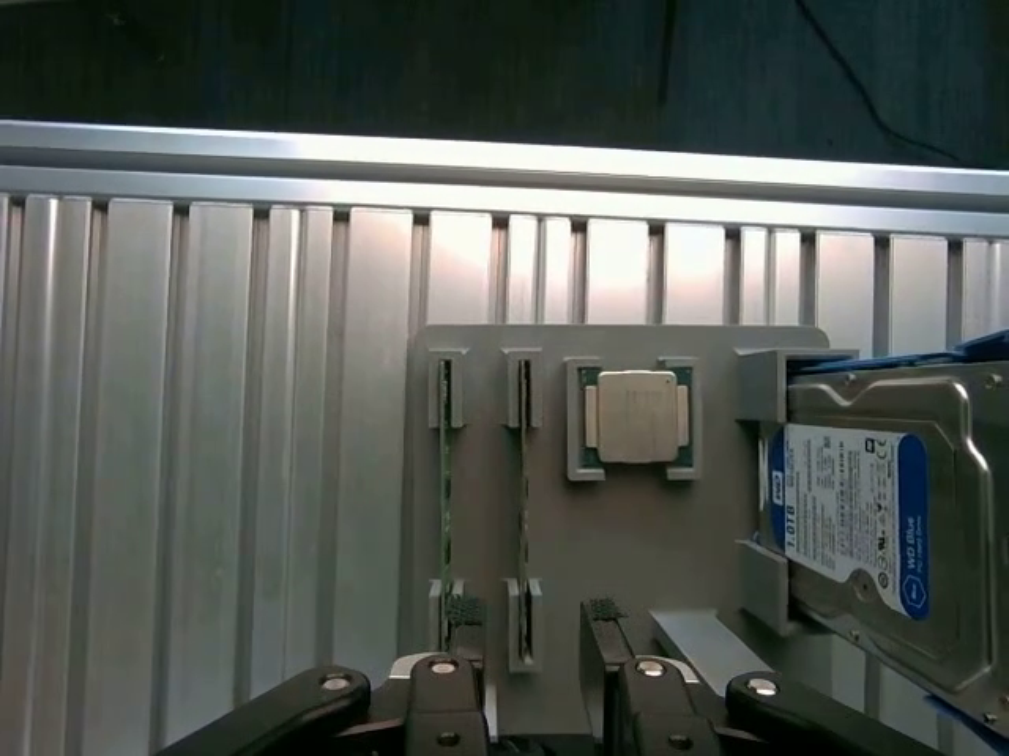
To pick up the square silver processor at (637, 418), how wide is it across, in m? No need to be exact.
0.04 m
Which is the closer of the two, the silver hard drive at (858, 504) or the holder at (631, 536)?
The silver hard drive is closest.
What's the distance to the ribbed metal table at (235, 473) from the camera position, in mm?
About 304 mm from the camera.
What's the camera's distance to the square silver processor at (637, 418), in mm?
About 292 mm from the camera.
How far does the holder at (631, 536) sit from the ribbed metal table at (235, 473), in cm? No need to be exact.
Roughly 20 cm.
